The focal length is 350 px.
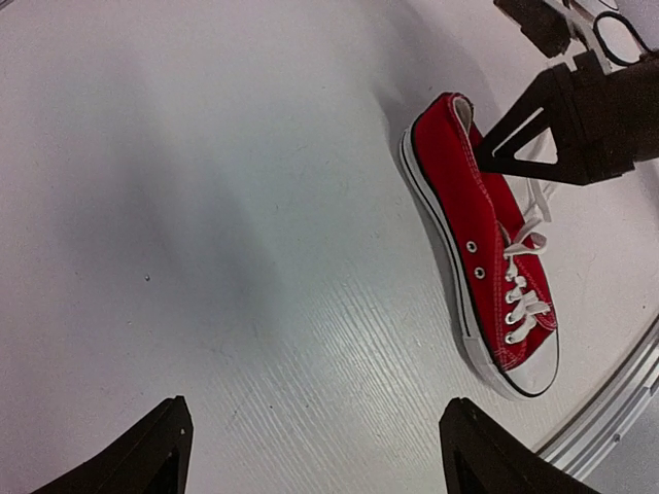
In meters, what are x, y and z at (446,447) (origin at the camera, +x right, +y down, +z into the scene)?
(0.039, 0.065, 0.092)

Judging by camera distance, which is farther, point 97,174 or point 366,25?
point 366,25

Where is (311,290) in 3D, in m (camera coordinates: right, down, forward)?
(-0.007, 0.036, 0.251)

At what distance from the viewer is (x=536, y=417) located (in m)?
0.273

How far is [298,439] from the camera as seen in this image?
24.0 cm

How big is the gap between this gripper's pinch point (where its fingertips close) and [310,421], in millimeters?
173

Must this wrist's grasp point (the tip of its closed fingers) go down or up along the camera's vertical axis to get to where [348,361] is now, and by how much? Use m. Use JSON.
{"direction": "down", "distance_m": 0.039}

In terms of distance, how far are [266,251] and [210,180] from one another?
0.218 ft

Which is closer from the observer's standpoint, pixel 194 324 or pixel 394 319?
pixel 194 324

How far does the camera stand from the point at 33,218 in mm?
222

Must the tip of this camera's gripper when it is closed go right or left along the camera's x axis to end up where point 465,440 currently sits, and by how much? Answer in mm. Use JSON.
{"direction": "right", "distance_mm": 39}

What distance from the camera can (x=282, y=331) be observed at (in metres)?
0.246

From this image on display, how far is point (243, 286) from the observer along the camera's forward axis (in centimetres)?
24.4

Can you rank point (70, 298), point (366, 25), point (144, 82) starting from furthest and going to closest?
point (366, 25) → point (144, 82) → point (70, 298)

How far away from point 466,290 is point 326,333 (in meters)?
0.108

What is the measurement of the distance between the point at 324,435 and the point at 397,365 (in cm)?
7.9

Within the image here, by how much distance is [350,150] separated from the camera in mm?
263

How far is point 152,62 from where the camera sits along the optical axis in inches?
9.67

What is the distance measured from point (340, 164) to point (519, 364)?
204mm

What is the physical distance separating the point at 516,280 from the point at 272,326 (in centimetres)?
17.9

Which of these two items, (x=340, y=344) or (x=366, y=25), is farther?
(x=366, y=25)

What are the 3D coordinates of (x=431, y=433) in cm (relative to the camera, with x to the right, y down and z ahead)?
(9.4, 16.3, 25.6)

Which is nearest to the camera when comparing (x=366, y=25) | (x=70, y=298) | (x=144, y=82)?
(x=70, y=298)

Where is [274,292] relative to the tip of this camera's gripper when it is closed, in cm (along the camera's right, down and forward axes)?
(-3.3, -1.4, 15.3)

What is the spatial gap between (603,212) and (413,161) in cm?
25.4

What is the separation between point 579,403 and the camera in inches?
11.13

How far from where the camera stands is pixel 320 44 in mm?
267
